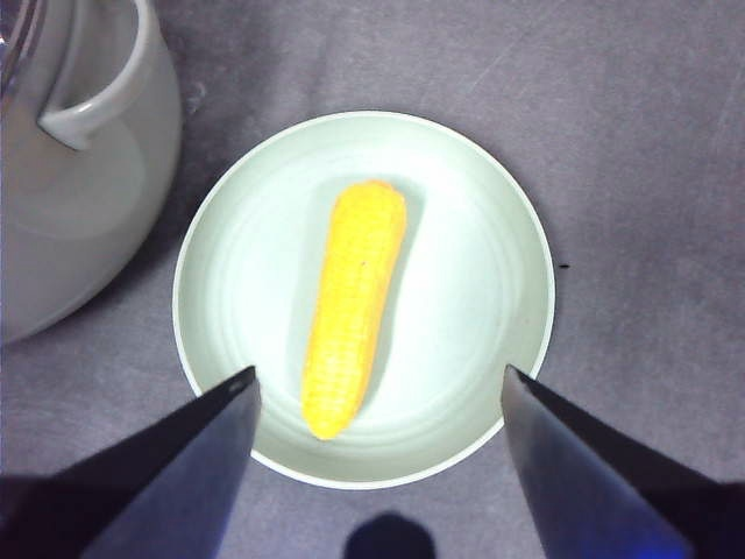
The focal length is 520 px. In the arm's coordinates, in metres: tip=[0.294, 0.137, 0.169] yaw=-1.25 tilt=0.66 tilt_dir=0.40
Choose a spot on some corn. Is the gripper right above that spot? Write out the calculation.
Corn: at (368, 218)
Spot straight below the gripper: (397, 409)
Offset right in the picture: about -0.014 m
Offset up in the picture: about 0.092 m
Picture right, in the arm's axes = (cos(yaw), sin(yaw)) = (cos(-1.25), sin(-1.25)) = (0.315, -0.949)
Picture up, in the arm's axes = (-sin(yaw), cos(yaw)) = (0.949, 0.315)
Move = offset right * picture right + offset up * picture up = -0.014 * (0.315, -0.949) + 0.092 * (0.949, 0.315) = (0.083, 0.042) m
Goal = tip + move = (0.294, 0.137) + (0.083, 0.042) = (0.377, 0.179) m
Length of the move = sqrt(0.083^2 + 0.042^2) = 0.093 m
Lined up (within 0.02 m)? 0.093 >= 0.02, so no
